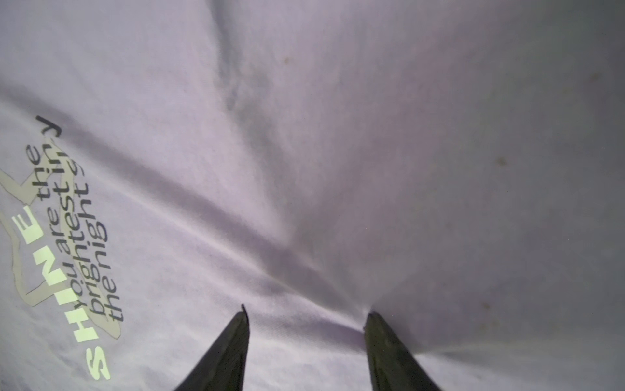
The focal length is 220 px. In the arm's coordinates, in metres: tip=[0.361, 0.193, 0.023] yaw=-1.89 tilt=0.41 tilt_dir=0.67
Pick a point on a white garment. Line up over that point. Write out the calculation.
White garment: at (335, 159)
Where the gripper would land: (312, 302)
Offset right in the image ≈ 0.010 m
Offset up in the image ≈ 0.063 m
Image right, in the arm's axes = (cos(yaw), sin(yaw)) = (cos(-1.89), sin(-1.89)) = (-0.314, -0.949)
Image up, in the arm's axes = (-sin(yaw), cos(yaw)) = (0.949, -0.314)
Move = offset right × image right + offset up × image up = 0.010 × (-0.314, -0.949) + 0.063 × (0.949, -0.314) = (0.057, -0.029) m
New position = tip + move = (0.361, 0.193) + (0.057, -0.029) = (0.418, 0.164) m
Distance to move = √(0.057² + (-0.029)²) = 0.064 m
Already lined up (within 0.02 m)? 0.064 ≥ 0.02, so no
